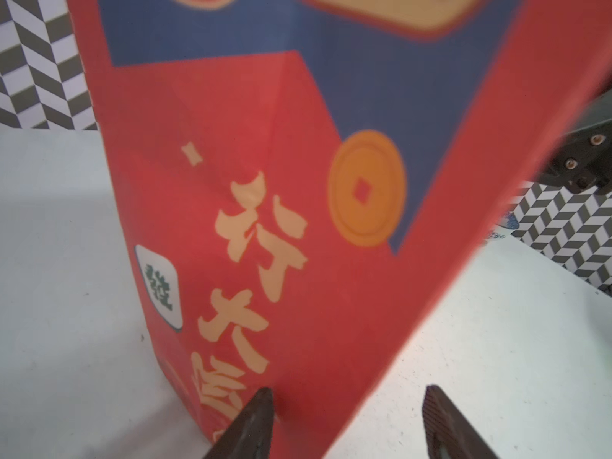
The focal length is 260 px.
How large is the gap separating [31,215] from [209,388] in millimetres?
260

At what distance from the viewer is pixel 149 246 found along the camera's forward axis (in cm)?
10.3

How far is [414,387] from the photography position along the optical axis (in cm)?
20.1

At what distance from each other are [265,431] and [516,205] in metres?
0.701

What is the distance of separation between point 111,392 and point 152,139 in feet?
0.527

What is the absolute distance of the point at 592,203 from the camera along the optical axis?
17.71 inches

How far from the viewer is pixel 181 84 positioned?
0.070m

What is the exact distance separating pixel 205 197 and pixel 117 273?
20.6 centimetres

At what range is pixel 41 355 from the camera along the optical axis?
17.6 cm

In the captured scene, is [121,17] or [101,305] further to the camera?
[101,305]

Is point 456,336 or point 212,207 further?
point 456,336

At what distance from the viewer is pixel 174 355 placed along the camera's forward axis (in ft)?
0.436

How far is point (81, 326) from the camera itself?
193 millimetres

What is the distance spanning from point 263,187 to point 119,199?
7.0 cm

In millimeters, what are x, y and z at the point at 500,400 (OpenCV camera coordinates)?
(177, 146, 205)

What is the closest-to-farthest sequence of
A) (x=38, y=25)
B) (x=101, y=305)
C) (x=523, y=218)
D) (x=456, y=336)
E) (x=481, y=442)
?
(x=481, y=442) < (x=101, y=305) < (x=456, y=336) < (x=38, y=25) < (x=523, y=218)

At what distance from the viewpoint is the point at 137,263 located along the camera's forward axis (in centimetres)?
11.6

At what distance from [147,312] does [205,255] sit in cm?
7.0

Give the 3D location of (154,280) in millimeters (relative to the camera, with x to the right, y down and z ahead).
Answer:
(-60, 20, 110)

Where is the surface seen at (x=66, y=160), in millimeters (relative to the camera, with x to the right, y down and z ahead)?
(-277, -74, 346)

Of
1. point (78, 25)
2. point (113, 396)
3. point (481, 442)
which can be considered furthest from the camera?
point (113, 396)

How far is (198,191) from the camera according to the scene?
0.078 meters

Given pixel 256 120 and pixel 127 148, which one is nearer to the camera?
pixel 256 120
